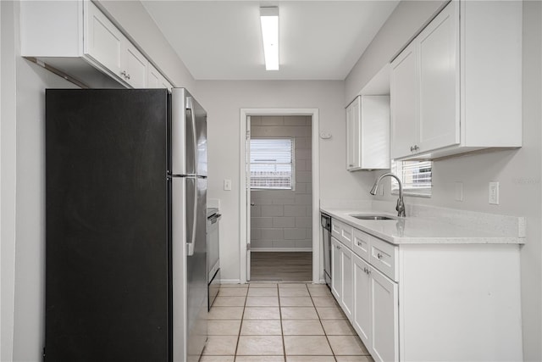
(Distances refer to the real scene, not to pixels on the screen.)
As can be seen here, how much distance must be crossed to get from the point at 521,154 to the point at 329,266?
7.28 ft

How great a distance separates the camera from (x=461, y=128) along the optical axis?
1.58 meters

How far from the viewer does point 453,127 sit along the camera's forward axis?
5.26ft

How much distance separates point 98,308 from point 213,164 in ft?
7.82

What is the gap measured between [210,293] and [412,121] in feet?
7.62

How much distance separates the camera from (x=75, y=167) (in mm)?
1623

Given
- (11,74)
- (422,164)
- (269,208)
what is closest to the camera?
(11,74)

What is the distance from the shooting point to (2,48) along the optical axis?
4.75 ft

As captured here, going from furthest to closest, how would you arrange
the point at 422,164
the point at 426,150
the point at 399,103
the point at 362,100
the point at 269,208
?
1. the point at 269,208
2. the point at 362,100
3. the point at 422,164
4. the point at 399,103
5. the point at 426,150

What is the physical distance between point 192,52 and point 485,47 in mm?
2465

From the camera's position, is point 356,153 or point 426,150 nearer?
point 426,150

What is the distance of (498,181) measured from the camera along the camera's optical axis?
5.49ft

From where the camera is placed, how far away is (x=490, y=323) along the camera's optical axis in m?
1.55

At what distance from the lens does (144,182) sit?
5.42 ft

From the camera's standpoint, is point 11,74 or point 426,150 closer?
point 11,74

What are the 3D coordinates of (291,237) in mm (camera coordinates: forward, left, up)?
(5598, -366, -1002)

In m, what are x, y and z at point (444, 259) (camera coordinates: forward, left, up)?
(1.58, -0.86, -0.39)

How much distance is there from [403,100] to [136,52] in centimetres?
187

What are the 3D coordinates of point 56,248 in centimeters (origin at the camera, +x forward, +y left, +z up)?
(162, 110, -35)

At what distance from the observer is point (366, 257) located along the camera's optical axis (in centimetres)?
205

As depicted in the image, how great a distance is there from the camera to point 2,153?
1436 millimetres

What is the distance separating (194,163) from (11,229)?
36.6 inches
